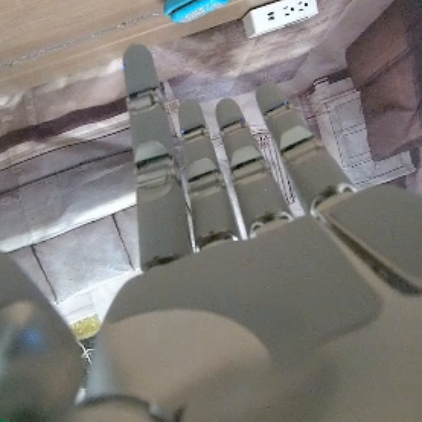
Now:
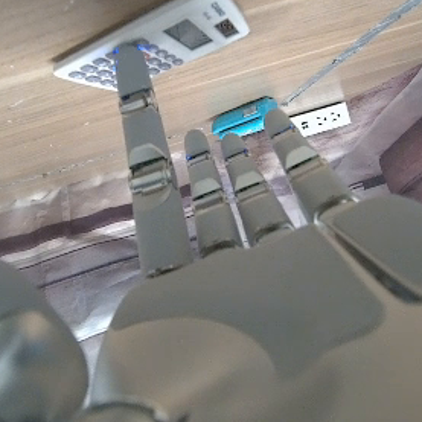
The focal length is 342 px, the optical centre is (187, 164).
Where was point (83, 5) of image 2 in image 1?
out of view
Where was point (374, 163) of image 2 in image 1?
[339, 57]
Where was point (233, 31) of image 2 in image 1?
out of view
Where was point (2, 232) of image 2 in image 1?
out of view
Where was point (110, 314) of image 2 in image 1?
[84, 210]
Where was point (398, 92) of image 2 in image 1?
out of view
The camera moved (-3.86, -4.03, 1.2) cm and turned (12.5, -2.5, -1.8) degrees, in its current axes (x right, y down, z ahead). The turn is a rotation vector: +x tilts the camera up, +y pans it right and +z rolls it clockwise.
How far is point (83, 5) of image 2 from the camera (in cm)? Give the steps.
Same point in image 1: out of view, so can't triangulate
Depth by eye ~ 12.6 cm
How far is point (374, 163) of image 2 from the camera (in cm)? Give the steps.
Same point in image 1: (339, 57)
Lens distortion: small, but non-square pixels can throw off triangulation
Depth by eye ~ 78.2 cm
